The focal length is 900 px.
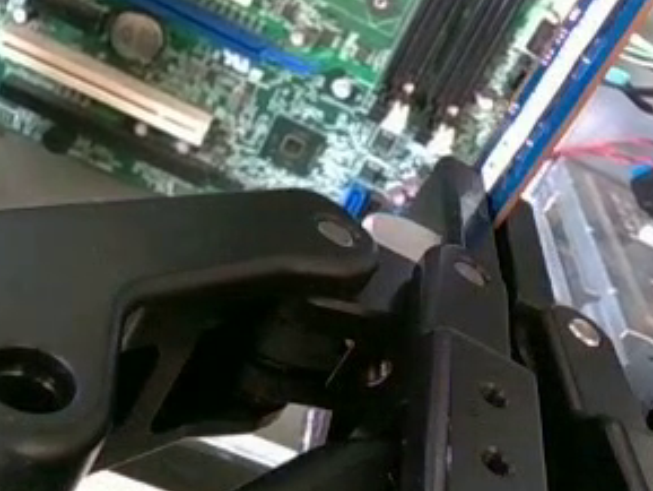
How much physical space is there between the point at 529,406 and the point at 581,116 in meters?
0.30

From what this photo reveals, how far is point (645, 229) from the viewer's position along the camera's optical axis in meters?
0.34

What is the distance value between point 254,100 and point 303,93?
0.02 m

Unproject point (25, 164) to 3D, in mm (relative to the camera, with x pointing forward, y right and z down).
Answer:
(385, -123, -33)

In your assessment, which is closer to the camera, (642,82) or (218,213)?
(218,213)

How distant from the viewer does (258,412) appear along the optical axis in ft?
0.37

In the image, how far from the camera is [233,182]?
39.7cm

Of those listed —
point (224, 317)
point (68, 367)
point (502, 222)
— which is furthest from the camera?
point (502, 222)

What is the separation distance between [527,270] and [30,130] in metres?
0.30

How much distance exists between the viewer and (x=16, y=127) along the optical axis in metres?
0.39

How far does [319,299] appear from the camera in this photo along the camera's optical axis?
106 mm

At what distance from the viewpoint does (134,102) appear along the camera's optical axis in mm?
369

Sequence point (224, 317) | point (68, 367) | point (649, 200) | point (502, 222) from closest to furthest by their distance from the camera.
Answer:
point (68, 367) → point (224, 317) → point (502, 222) → point (649, 200)

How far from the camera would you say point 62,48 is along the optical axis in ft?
1.22

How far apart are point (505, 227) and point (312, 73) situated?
236 mm

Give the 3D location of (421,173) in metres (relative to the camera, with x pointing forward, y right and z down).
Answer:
(0.386, 0.042, -0.031)

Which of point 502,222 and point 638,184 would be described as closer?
point 502,222

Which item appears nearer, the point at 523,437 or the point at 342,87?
the point at 523,437

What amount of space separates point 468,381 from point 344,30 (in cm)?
28.6

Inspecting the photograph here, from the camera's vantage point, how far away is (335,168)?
0.39 meters

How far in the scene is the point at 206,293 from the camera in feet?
0.31

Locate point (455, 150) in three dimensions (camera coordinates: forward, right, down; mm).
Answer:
(379, 55, -40)

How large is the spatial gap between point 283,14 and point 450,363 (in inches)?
11.30
